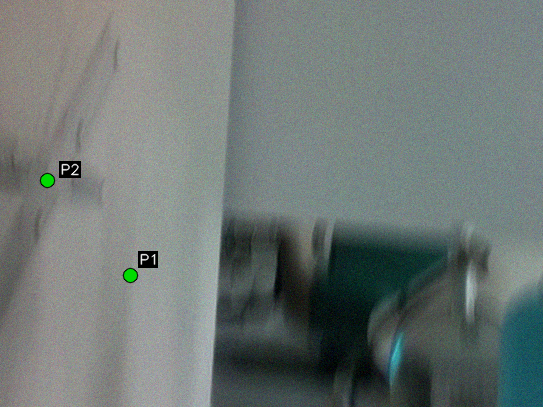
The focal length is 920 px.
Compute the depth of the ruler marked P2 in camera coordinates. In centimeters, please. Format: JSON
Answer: {"estimate_cm": 42.9}
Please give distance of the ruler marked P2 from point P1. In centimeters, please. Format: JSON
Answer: {"estimate_cm": 16.9}
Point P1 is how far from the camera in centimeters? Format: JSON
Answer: {"estimate_cm": 58.8}
